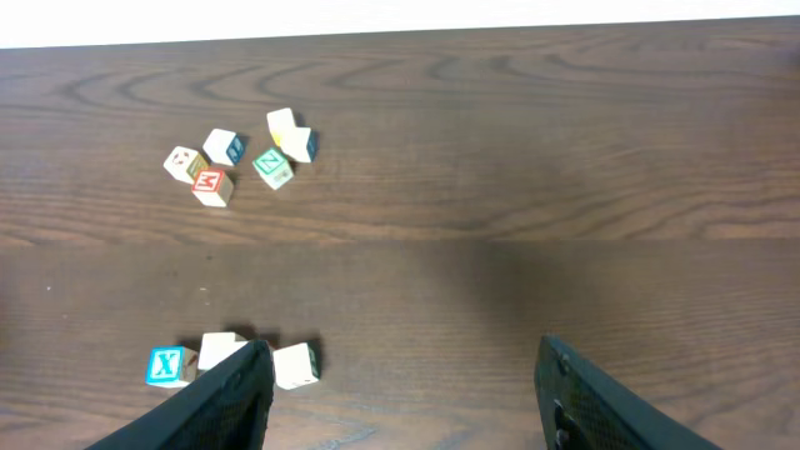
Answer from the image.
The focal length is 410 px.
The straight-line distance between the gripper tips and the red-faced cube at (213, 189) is 41.3 cm.
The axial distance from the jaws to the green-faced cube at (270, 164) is 37.2 cm.
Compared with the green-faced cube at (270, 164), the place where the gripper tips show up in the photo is lower.
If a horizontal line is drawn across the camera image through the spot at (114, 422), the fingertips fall above it.
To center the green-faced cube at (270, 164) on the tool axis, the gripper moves 14.5 cm to the left and 5.8 cm down.
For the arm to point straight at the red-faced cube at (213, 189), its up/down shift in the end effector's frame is 8.0 cm down.
